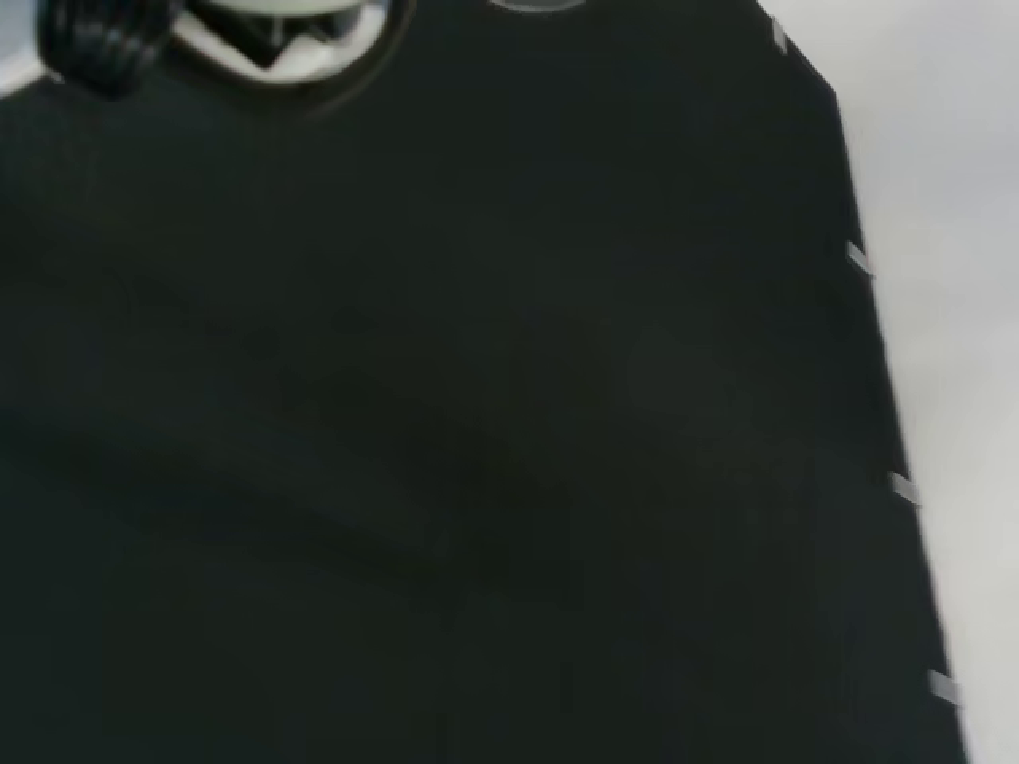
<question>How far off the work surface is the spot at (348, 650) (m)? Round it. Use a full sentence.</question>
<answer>Measured up from the work surface, the spot at (348, 650) is at 0.00m.</answer>
